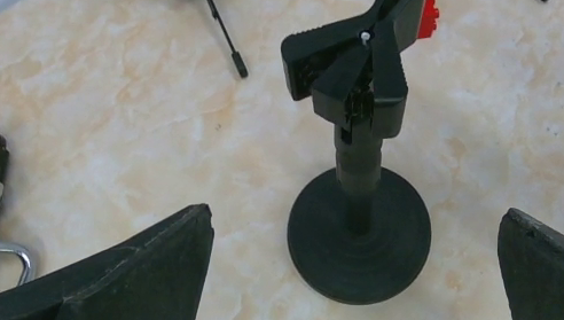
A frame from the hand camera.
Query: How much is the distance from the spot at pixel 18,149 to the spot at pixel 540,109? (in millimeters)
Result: 454
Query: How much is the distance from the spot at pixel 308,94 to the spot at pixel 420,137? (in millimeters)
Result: 239
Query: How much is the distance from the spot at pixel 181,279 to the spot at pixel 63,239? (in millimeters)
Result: 323
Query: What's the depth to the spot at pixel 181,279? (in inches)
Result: 5.1
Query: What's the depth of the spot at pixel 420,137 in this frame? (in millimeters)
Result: 411
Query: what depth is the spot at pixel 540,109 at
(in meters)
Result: 0.405
